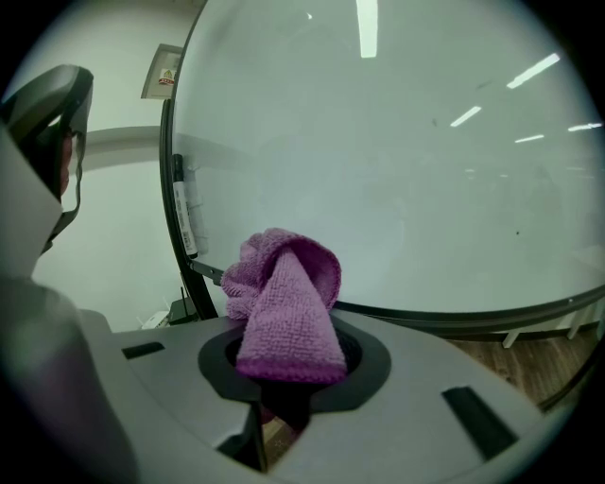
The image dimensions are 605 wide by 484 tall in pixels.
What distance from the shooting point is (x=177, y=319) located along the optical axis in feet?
1.862

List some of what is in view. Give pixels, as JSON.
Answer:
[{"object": "large glossy white board", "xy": [406, 170]}]

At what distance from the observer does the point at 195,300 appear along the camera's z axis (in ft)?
0.848
